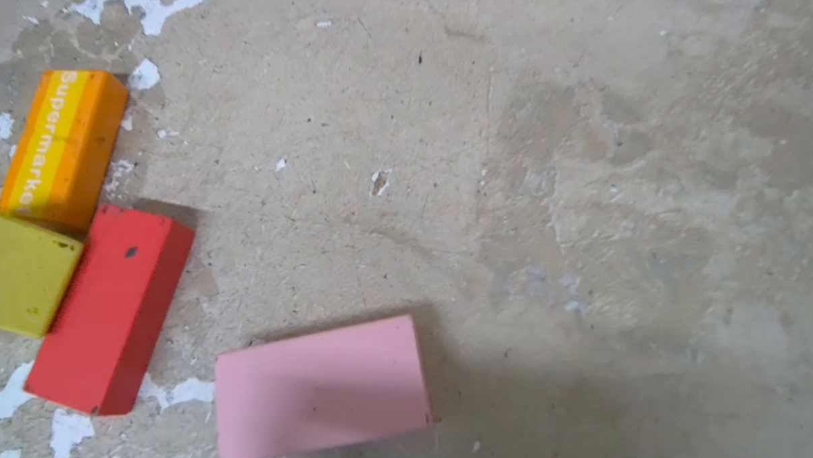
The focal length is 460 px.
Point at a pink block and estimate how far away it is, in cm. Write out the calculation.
Location: (323, 388)
Edges: (217, 410), (422, 371)
Size in pixels = √((422 - 217)² + (410 - 371)²) = 209 px
Real size ≈ 6.0 cm
Depth = focal length × real size / size in pixels = 460 × 6.0 / 209 = 13.2 cm
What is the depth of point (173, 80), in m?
0.19
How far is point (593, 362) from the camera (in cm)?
13.5
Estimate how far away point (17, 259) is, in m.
0.14
